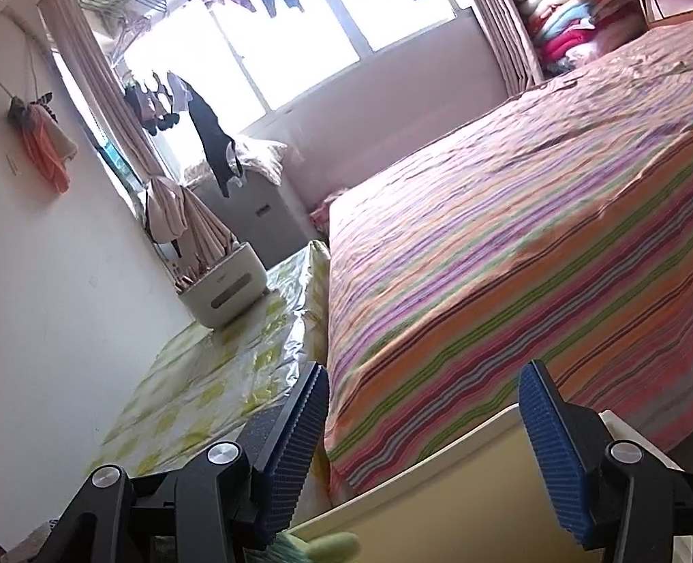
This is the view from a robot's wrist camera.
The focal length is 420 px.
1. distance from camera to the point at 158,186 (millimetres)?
1872
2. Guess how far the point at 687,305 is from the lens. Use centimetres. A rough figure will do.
36
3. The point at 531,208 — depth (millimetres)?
473
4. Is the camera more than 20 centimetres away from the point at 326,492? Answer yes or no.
Yes
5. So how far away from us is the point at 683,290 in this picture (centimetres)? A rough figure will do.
36
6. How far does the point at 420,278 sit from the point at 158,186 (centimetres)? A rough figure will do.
177
